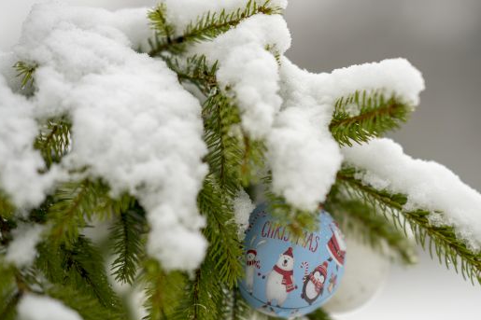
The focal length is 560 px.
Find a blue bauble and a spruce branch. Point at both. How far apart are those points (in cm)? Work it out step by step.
Blue bauble: at (290, 265), depth ≈ 39.5 cm
Spruce branch: at (430, 233), depth ≈ 38.3 cm
Gap across the image ≈ 9.7 cm
Depth gap = 39.5 - 38.3 = 1.2 cm
Distance = sqrt(gap across the image^2 + depth gap^2) = sqrt(9.7^2 + 1.2^2) = 9.8 cm
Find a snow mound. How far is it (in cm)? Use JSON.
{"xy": [437, 196], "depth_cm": 38.8}
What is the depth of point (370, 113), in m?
0.35
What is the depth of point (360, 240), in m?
0.50
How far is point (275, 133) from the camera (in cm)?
34.1
